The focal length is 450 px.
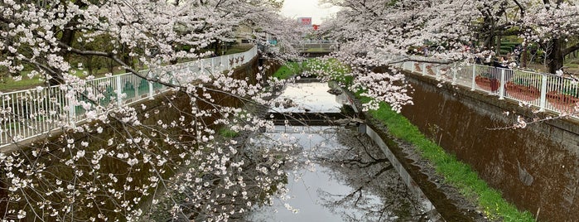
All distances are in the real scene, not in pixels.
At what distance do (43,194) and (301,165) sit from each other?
10.4m

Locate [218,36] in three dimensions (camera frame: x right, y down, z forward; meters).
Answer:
(-3.63, -3.82, 22.72)

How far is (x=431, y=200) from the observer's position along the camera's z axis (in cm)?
1170

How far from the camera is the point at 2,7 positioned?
539 cm

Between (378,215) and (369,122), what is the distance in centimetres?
1078

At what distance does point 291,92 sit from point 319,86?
6.55 meters

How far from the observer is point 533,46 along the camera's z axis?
3003cm

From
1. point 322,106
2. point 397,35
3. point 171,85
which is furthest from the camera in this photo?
point 322,106

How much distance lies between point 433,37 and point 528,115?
6.76 metres

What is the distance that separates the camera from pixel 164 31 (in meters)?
11.4

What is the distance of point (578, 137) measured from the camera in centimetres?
818

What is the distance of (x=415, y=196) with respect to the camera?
12594 mm

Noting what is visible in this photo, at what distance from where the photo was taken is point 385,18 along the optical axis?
24672 millimetres

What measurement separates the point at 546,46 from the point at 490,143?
13.3 feet

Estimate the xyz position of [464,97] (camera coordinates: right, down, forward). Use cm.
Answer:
(562, -44, 1435)

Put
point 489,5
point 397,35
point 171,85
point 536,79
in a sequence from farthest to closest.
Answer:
1. point 397,35
2. point 489,5
3. point 536,79
4. point 171,85

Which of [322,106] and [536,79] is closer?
[536,79]

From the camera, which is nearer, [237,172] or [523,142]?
[523,142]

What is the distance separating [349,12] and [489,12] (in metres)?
17.3

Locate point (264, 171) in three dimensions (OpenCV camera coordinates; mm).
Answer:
(-399, 963, 7156)

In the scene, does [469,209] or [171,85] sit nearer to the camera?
[171,85]

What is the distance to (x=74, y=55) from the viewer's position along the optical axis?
58.2 ft

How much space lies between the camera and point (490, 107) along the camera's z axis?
12.2 meters
